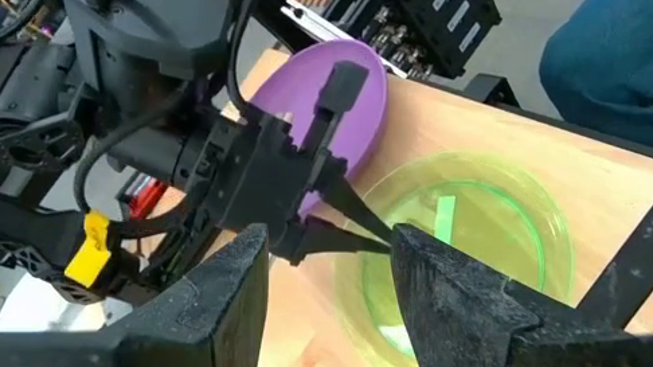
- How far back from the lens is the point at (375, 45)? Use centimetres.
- I'd estimate 57.0 cm.
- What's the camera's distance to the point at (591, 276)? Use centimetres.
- 24.0 cm.
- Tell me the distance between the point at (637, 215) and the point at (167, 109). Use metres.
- Roughly 0.254 m.
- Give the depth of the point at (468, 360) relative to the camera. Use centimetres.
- Maybe 7.3 cm.
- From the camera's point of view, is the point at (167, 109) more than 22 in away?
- no
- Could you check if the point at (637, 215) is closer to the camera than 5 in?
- no
